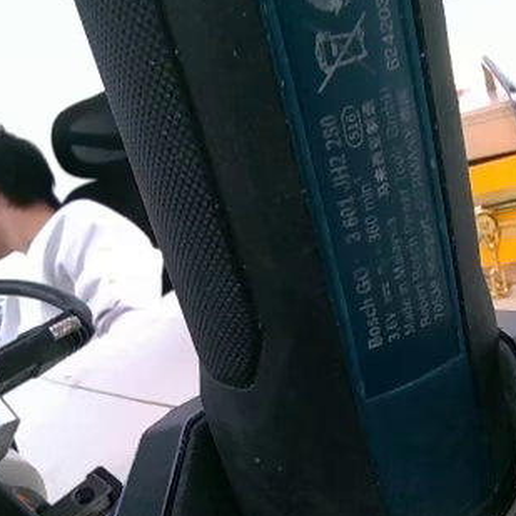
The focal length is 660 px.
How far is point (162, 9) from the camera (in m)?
0.057
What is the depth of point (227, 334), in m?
0.069
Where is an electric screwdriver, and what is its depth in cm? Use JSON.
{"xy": [281, 92], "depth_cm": 5.8}
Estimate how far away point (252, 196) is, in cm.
6.1
